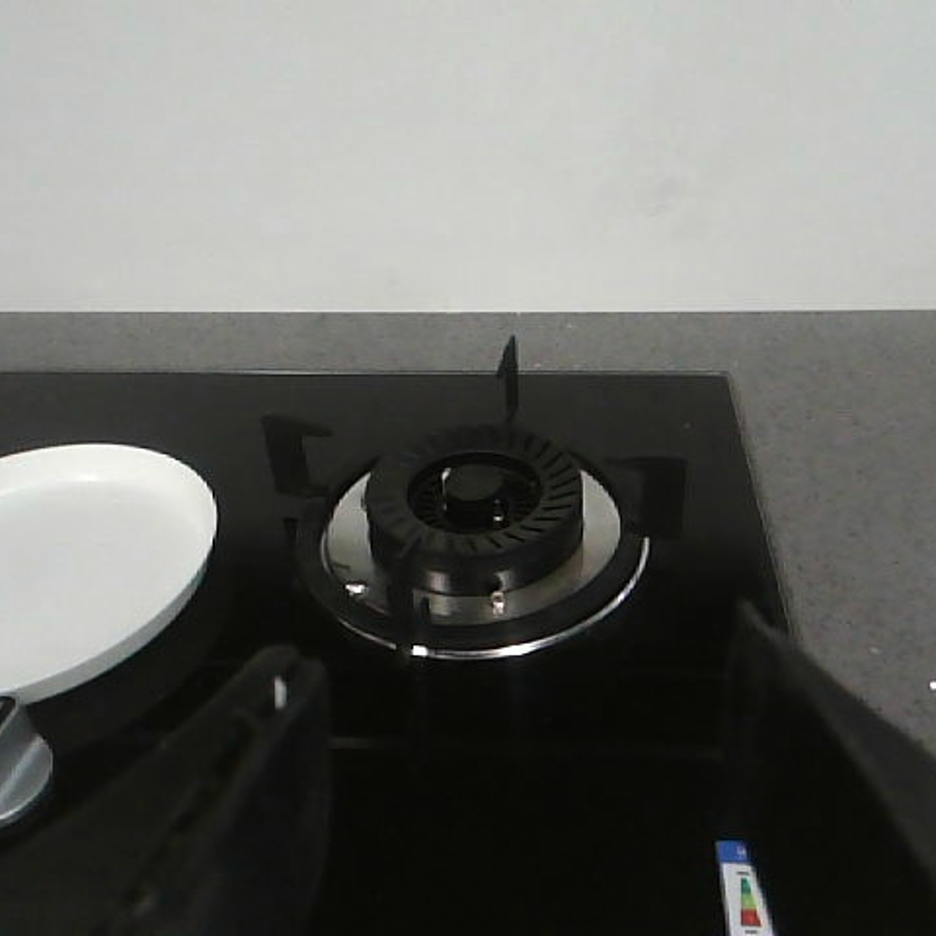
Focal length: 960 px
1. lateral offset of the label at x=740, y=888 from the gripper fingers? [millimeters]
right by 77 mm
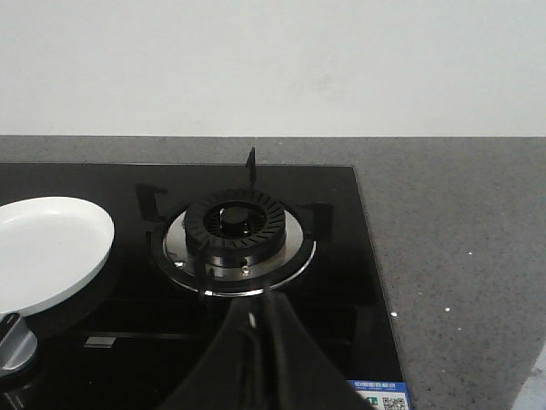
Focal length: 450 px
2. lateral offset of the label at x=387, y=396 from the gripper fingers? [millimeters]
right by 96 mm
